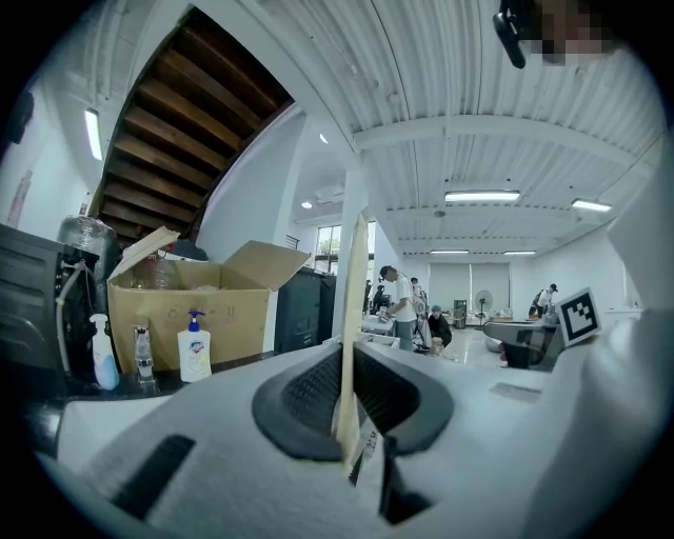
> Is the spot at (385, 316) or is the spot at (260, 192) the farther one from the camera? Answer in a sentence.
It would be the spot at (385, 316).
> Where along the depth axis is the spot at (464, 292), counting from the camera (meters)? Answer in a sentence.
Its depth is about 4.57 m.
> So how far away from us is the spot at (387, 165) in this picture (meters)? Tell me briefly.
Maybe 1.95 m.
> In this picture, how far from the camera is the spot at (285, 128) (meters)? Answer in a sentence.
That's 1.19 m.
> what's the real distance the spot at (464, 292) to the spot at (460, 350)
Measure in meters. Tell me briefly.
Straight line: 2.68 m.
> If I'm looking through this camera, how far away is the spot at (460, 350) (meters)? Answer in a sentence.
I'd say 2.69 m.
